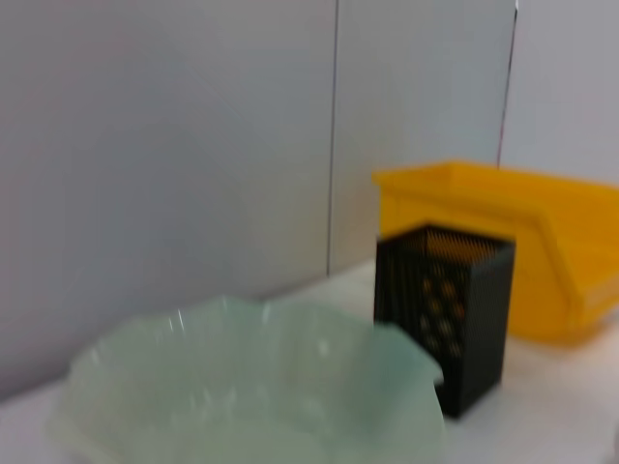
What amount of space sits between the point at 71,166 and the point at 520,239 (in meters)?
0.35

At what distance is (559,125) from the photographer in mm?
863

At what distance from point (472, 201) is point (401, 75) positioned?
0.23 metres

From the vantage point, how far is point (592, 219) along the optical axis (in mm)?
570

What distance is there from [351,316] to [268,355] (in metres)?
0.07

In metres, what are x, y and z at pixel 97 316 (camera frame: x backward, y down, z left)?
(-0.459, 0.063, 0.159)

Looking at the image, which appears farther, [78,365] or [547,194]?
[547,194]

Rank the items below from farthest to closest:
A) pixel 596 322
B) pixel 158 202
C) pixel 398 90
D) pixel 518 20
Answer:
pixel 518 20, pixel 398 90, pixel 596 322, pixel 158 202

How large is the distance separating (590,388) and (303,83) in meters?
0.36

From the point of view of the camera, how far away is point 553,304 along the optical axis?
48.2cm

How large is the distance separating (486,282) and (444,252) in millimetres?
71

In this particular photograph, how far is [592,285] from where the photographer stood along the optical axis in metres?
0.47

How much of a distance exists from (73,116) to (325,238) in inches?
12.07

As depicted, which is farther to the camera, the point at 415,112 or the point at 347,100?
the point at 415,112

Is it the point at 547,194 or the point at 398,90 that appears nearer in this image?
the point at 547,194

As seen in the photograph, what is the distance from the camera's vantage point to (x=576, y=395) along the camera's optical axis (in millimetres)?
438

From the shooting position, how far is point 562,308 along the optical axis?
1.562 feet

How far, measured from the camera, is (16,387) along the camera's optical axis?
0.42m

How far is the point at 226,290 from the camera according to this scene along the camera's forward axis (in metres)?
0.55

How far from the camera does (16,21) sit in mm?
373

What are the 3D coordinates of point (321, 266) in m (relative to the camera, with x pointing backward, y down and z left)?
(-0.645, 0.035, -0.020)

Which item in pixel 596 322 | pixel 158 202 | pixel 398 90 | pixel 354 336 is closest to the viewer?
pixel 354 336

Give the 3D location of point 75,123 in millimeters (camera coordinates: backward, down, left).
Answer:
(-415, -78, 158)
